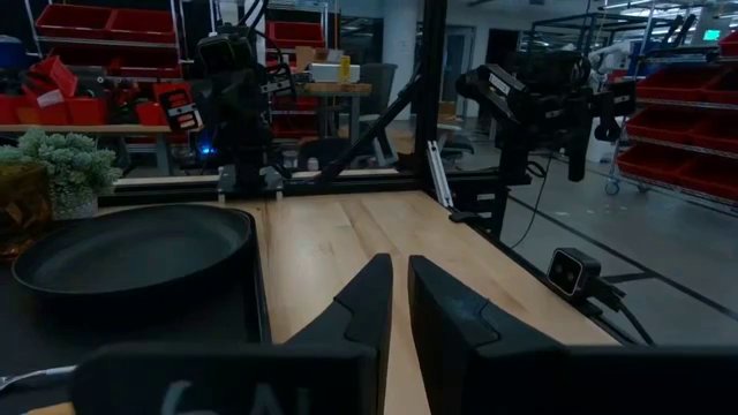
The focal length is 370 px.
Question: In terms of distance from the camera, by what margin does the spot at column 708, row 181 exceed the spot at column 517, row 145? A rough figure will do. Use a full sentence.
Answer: The spot at column 708, row 181 sits deeper in the scene than the spot at column 517, row 145, by 235 centimetres.

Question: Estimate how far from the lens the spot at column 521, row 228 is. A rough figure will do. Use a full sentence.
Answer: In camera coordinates, the spot at column 521, row 228 has a depth of 314 centimetres.

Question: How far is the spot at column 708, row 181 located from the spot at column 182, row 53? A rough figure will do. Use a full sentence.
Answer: The actual distance between the spot at column 708, row 181 and the spot at column 182, row 53 is close to 484 centimetres.

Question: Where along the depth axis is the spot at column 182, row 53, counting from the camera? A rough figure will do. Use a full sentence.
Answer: The depth at the spot at column 182, row 53 is 342 centimetres.

